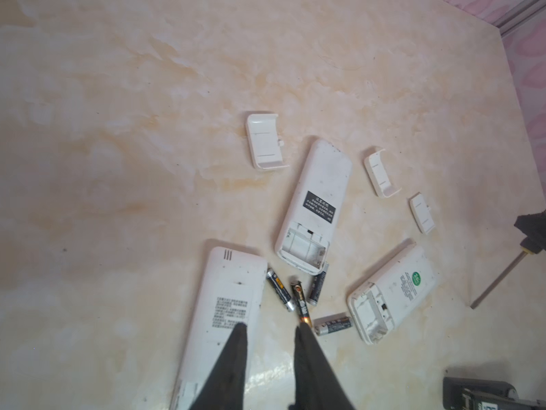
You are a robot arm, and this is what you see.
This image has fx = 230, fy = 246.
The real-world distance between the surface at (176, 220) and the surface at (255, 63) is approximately 0.183 m.
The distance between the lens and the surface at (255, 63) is 0.257 m.
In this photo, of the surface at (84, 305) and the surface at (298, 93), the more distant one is the surface at (298, 93).
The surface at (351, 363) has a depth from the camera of 0.242 m.
